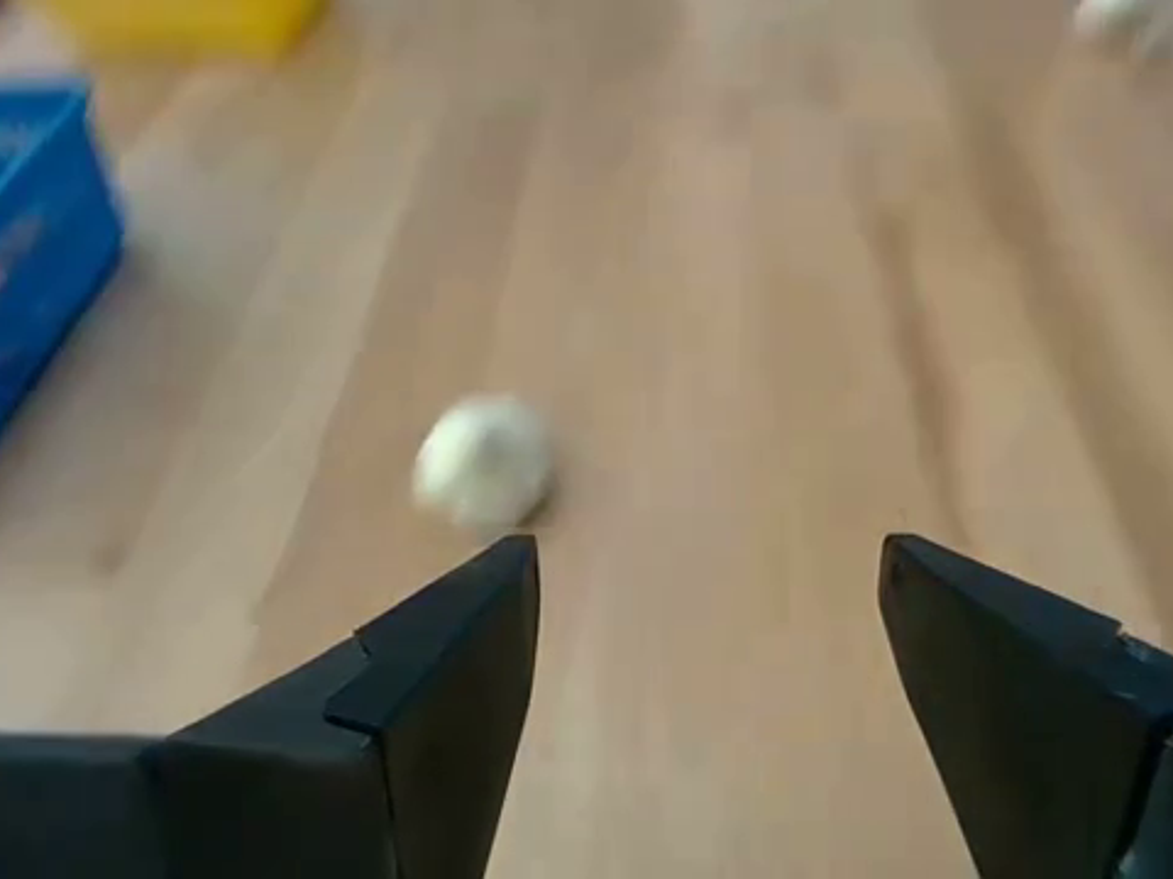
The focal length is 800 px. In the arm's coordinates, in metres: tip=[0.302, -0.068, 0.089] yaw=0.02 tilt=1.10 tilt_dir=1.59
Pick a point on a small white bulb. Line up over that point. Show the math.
Small white bulb: pixel (482, 460)
Going straight down, the gripper lands at: (690, 815)
Error right in the image ≈ -0.054 m
Error up in the image ≈ 0.085 m
Image right, in the arm's axes = (cos(yaw), sin(yaw)) = (cos(0.02), sin(0.02)) = (1.000, 0.020)
Image up, in the arm's axes = (-sin(yaw), cos(yaw)) = (-0.020, 1.000)
Move = error right × image right + error up × image up = -0.054 × (1.000, 0.020) + 0.085 × (-0.020, 1.000) = (-0.056, 0.084) m
New position = tip + move = (0.302, -0.068) + (-0.056, 0.084) = (0.246, 0.016) m
Distance to move = √((-0.056)² + 0.084²) = 0.101 m
Already lined up (within 0.02 m)? 0.101 ≥ 0.02, so no
